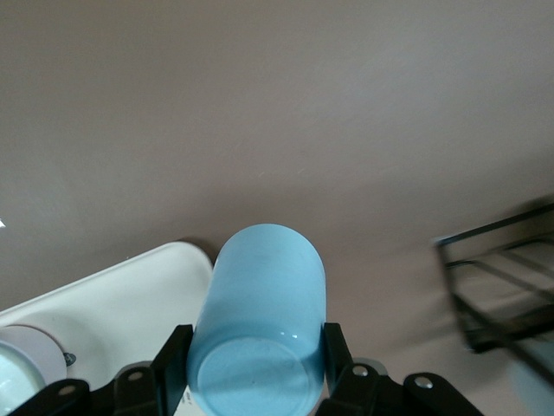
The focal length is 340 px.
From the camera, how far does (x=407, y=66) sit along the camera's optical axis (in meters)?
0.315

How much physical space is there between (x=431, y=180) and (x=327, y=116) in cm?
12.2

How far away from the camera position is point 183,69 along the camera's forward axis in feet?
1.039

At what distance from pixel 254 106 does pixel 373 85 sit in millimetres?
115

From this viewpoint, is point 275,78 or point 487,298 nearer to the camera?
point 275,78

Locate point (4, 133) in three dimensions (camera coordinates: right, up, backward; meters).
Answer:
(-0.271, 0.077, -0.328)

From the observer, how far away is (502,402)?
37.4 centimetres

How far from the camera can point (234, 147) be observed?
329 mm

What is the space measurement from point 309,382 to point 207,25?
0.311 m

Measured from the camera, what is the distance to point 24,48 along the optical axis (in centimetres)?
31.4

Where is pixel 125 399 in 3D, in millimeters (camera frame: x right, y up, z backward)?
(-46, -55, -99)

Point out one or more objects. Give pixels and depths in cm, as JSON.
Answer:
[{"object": "cream tray", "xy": [112, 295], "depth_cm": 35.4}, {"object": "light blue cup", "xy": [260, 321], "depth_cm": 12.5}]

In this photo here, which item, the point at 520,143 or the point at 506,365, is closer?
the point at 520,143

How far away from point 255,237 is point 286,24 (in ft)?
0.735

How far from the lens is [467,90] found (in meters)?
0.319

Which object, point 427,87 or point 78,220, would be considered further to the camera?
point 78,220

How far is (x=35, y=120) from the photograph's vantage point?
325mm

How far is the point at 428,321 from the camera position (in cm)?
35.9
